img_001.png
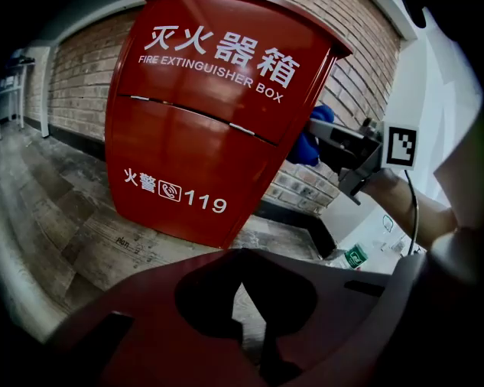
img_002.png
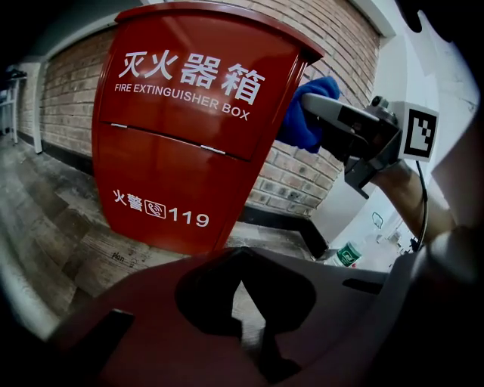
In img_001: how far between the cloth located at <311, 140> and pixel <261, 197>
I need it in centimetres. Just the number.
14.1

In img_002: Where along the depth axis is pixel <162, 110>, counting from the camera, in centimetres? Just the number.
12.1

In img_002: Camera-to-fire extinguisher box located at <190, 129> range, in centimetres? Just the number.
14.3

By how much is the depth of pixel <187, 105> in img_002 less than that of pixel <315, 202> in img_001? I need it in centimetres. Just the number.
40.2

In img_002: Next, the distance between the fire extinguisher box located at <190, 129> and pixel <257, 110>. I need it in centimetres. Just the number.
9.8

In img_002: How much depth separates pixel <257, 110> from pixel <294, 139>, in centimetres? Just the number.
2.1

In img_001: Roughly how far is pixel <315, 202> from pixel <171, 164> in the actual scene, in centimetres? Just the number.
61.0

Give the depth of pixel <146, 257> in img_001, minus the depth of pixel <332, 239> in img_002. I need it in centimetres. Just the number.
-20.9

